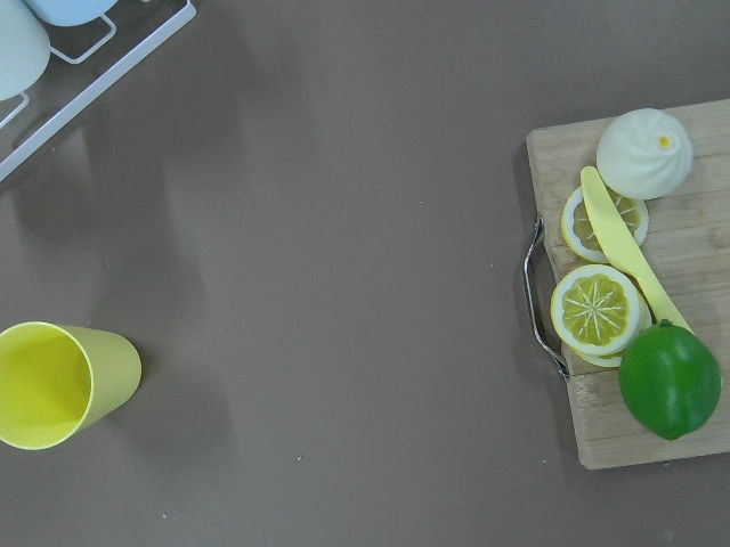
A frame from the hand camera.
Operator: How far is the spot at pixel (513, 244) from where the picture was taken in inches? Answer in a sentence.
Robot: From the lens, the spot at pixel (513, 244) is about 15.1 in away.
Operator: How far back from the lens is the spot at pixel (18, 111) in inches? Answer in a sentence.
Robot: The picture puts the spot at pixel (18, 111) at a depth of 16.2 in.
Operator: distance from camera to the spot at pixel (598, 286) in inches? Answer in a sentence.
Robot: Seen from the camera, the spot at pixel (598, 286) lies at a depth of 13.7 in.
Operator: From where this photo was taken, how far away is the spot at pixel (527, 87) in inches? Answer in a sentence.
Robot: The spot at pixel (527, 87) lies at roughly 15.4 in from the camera.
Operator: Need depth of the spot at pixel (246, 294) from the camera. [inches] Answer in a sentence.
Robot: The scene depth at the spot at pixel (246, 294) is 15.5 in.
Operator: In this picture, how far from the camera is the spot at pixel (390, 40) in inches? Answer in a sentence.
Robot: The z-distance from the camera to the spot at pixel (390, 40) is 15.7 in.
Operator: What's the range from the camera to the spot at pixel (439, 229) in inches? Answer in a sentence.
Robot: Seen from the camera, the spot at pixel (439, 229) lies at a depth of 15.3 in.
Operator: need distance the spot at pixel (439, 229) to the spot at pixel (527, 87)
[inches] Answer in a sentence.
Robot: The direct distance between the spot at pixel (439, 229) and the spot at pixel (527, 87) works out to 4.9 in.
